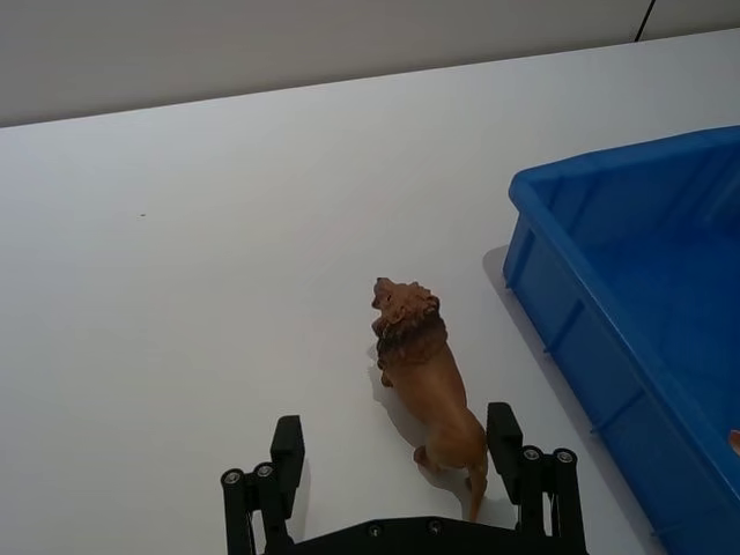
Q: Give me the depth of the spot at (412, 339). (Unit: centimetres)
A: In camera coordinates, the spot at (412, 339) has a depth of 17.8 cm.
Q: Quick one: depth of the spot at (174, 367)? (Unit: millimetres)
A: The spot at (174, 367) lies at roughly 239 mm from the camera.
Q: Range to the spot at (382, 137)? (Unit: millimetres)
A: Seen from the camera, the spot at (382, 137) lies at a depth of 376 mm.
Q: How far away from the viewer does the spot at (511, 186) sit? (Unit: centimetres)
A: The distance between the lens and the spot at (511, 186) is 22.7 cm.
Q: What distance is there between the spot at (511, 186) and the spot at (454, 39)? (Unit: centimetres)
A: The vector from the spot at (511, 186) to the spot at (454, 39) has a length of 28.0 cm.
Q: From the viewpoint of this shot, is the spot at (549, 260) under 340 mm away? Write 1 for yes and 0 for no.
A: 1
